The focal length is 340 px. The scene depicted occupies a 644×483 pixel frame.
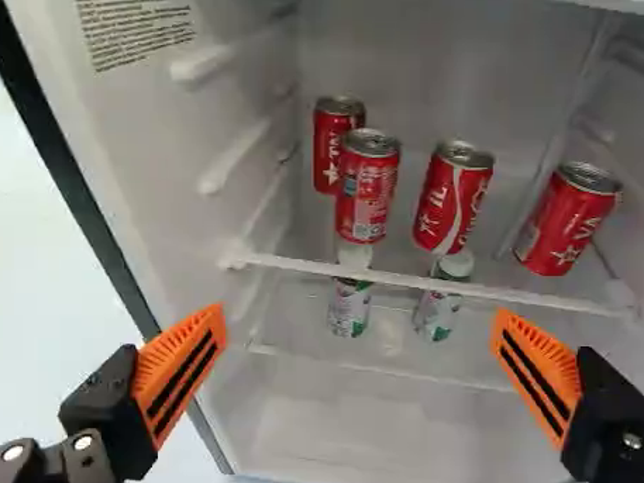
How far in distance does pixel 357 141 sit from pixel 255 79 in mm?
125

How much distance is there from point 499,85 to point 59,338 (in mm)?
881

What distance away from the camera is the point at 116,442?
0.11 metres

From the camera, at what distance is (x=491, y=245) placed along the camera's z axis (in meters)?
0.57

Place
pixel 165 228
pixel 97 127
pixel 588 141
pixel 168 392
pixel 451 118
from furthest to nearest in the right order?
pixel 451 118 > pixel 588 141 > pixel 165 228 > pixel 97 127 > pixel 168 392

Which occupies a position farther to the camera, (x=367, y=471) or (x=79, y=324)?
(x=79, y=324)

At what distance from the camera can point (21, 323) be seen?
2.397ft

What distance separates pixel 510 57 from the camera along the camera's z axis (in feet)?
1.31

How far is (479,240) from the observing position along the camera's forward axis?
0.57 meters

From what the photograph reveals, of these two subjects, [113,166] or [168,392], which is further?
[113,166]

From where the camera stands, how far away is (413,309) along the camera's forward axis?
508 mm

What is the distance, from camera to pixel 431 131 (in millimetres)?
480

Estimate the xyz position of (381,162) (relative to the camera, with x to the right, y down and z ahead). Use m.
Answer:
(0.052, -0.068, 0.286)

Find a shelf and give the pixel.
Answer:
(429, 285)

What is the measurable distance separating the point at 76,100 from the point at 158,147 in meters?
0.06

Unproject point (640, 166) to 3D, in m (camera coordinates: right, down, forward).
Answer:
(0.317, -0.075, 0.294)

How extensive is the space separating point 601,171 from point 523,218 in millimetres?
250

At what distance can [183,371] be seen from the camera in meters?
0.15
